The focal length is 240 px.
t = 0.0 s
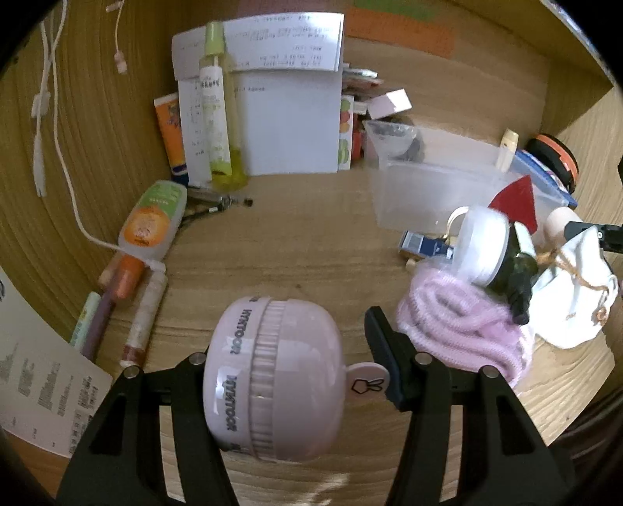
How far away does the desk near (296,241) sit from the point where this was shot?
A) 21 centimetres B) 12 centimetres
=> A
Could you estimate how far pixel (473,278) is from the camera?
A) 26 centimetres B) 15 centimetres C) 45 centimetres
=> B
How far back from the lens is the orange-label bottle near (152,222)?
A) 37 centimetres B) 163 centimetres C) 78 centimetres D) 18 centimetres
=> D
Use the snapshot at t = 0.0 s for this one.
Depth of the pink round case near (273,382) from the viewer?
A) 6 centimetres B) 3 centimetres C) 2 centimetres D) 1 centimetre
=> A
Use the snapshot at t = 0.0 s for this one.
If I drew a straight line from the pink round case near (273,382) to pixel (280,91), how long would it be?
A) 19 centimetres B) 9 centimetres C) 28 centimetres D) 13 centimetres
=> C
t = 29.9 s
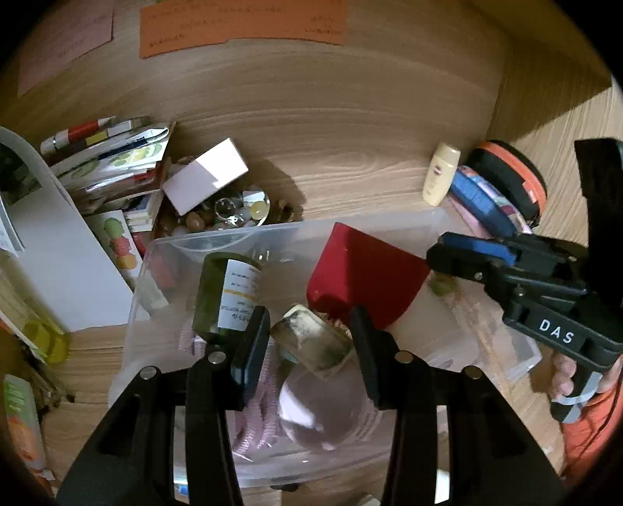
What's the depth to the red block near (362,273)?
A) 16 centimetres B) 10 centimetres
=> A
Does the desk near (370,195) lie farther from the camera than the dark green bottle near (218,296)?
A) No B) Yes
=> B
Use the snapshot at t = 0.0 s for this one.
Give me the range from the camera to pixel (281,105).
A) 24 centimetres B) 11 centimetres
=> A
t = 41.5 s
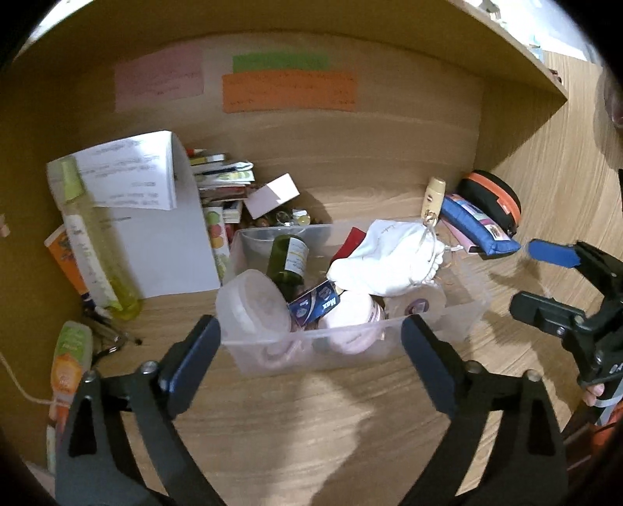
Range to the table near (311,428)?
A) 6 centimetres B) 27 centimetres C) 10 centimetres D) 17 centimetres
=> D
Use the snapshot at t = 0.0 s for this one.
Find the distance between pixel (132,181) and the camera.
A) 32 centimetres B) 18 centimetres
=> B
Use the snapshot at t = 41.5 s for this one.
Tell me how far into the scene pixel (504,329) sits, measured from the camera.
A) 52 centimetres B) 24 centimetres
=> B
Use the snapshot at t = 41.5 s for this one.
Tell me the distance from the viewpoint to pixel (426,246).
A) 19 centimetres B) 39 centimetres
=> A
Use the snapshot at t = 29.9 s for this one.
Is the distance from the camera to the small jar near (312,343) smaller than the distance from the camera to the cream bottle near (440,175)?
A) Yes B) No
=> A
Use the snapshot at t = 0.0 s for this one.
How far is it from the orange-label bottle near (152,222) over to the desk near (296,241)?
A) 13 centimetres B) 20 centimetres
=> A
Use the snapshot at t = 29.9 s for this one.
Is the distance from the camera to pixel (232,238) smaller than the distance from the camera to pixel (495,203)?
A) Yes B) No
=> A
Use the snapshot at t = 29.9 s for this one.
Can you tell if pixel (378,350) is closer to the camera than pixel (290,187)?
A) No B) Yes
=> B
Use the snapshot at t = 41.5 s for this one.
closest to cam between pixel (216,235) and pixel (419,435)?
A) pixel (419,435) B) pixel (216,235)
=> A
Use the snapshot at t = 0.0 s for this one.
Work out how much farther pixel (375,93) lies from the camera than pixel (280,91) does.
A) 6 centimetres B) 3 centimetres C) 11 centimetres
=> C
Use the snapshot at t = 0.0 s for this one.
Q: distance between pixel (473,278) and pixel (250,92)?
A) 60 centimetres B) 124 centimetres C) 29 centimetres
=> C
